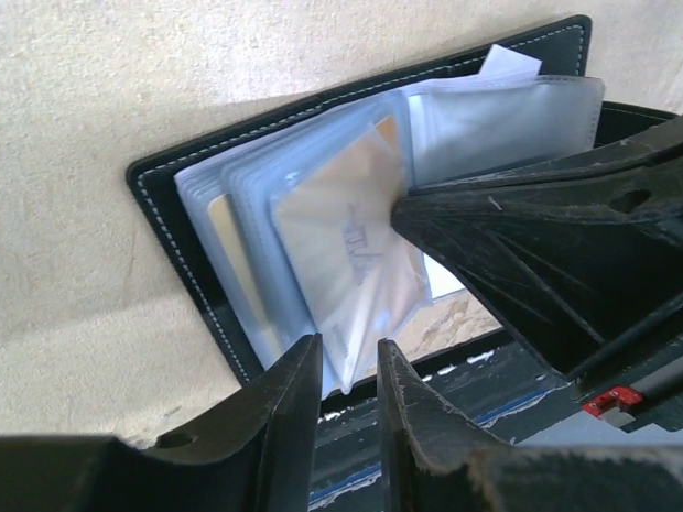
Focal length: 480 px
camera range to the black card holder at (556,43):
16.6cm
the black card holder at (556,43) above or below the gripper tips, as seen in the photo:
Above
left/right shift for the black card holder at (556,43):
Right by 7.3cm
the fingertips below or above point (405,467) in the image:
Above
